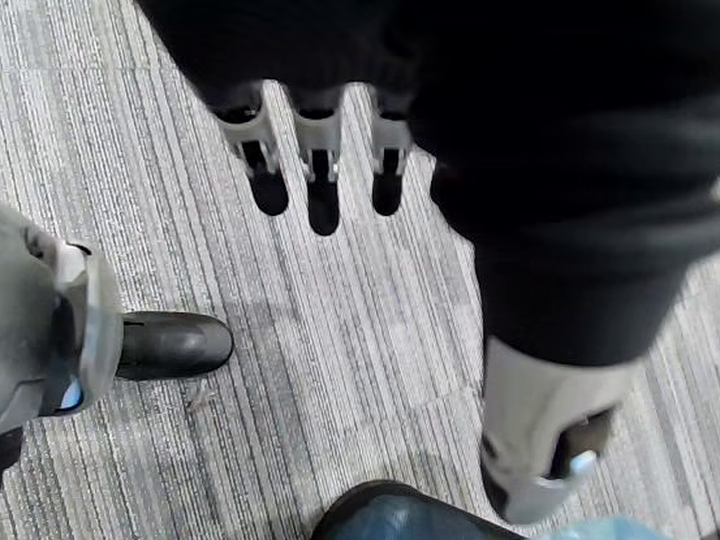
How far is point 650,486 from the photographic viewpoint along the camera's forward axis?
0.616m

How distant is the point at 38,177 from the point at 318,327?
0.329m

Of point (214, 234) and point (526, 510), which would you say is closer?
point (526, 510)

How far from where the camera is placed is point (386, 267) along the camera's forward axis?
533mm

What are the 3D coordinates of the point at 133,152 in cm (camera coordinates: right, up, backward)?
(-24.9, 12.8, -45.0)

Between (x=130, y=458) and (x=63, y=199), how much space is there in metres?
0.272

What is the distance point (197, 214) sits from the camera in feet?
1.504

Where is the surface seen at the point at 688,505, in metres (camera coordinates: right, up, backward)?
(0.564, -0.405, -0.642)

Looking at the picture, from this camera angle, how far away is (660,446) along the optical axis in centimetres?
64.4

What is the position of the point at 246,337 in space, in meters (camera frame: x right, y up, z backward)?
(-0.129, -0.078, -0.448)

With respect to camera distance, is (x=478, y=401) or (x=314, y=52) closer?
(x=314, y=52)

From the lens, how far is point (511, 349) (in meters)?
0.065

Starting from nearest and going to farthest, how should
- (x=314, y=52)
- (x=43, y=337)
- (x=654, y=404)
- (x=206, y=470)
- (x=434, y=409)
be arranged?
(x=314, y=52), (x=43, y=337), (x=206, y=470), (x=434, y=409), (x=654, y=404)

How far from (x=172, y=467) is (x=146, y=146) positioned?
349mm

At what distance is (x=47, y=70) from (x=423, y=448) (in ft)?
2.006

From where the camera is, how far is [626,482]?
598 mm

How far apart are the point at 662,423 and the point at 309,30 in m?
0.847

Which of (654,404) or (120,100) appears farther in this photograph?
(654,404)

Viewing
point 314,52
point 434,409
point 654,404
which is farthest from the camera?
point 654,404

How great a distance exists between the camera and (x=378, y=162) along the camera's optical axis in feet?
0.551

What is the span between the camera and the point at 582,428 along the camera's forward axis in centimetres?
6.6

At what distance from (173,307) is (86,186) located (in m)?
0.154

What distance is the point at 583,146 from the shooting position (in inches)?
1.92
